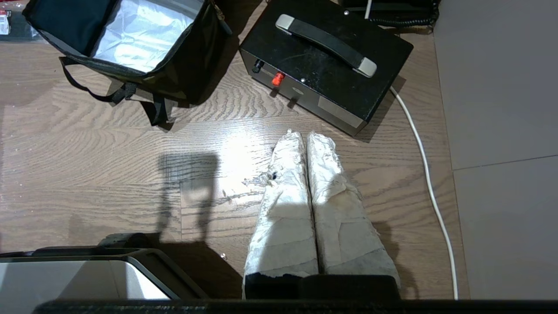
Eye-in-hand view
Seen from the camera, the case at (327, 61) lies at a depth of 0.502 metres.
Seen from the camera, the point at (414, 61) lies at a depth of 0.650 metres.
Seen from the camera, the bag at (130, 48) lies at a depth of 0.676 metres.
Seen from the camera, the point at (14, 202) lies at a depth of 0.651 metres.
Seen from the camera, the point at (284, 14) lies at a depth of 0.515 metres.
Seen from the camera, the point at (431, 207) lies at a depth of 0.611 metres.
